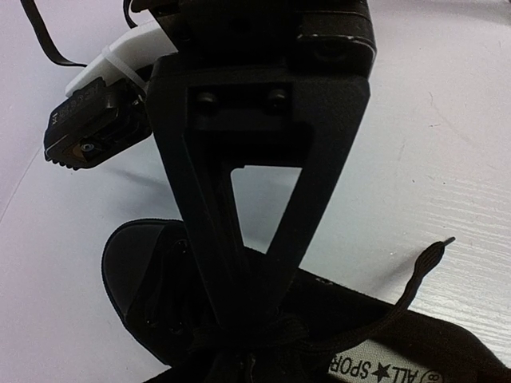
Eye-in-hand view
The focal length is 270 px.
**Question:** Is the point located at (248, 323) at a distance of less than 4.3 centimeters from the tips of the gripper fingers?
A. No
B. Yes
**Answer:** B. Yes

